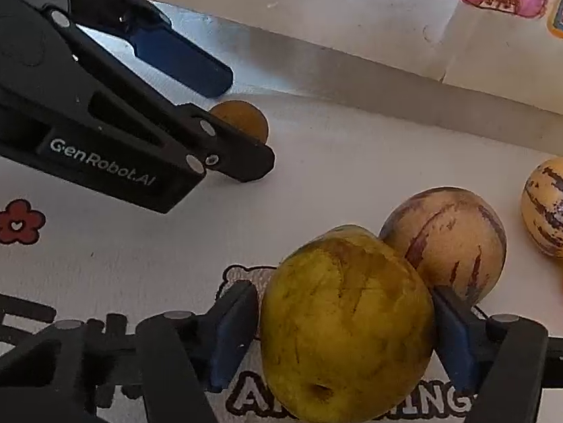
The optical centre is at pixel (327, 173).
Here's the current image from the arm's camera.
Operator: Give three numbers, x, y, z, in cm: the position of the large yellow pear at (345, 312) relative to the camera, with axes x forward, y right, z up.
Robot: (11.3, 0.1, -3.1)
